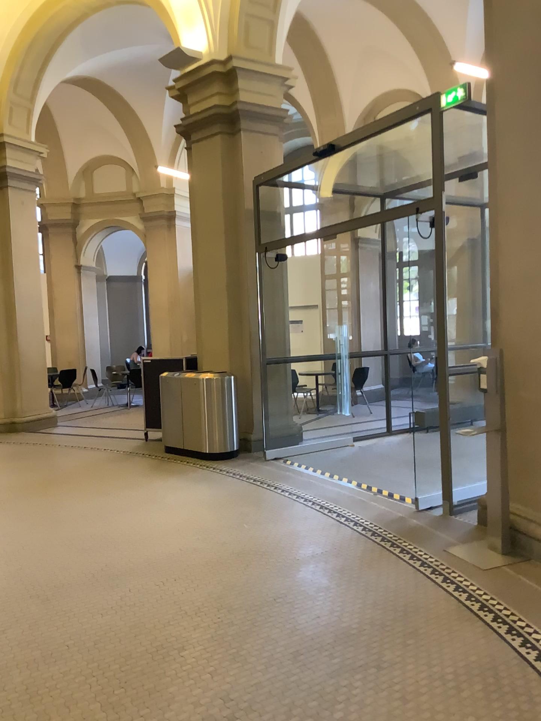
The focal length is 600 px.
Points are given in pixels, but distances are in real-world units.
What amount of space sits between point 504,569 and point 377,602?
91cm

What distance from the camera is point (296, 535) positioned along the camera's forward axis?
14.2 feet

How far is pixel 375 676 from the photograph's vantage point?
2576 mm

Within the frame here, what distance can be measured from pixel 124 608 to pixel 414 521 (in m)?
2.22

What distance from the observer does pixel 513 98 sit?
12.7 ft

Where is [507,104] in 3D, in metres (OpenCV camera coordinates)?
(1.55, -1.62, 3.90)

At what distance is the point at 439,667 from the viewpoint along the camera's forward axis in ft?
8.59

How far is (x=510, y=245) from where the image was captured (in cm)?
394

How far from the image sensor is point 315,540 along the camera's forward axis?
419 centimetres

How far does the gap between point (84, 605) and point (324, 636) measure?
1363mm

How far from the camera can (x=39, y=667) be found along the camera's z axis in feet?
9.02

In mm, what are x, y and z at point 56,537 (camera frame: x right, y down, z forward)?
(-1565, 1363, 4402)

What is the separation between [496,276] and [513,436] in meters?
1.07

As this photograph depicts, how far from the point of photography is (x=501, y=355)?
3.89m

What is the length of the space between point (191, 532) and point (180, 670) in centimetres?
178

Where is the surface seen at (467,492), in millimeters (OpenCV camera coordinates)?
(1562, 1105, 4715)

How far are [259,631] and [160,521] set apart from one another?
1.90 meters

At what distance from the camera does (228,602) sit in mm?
3297
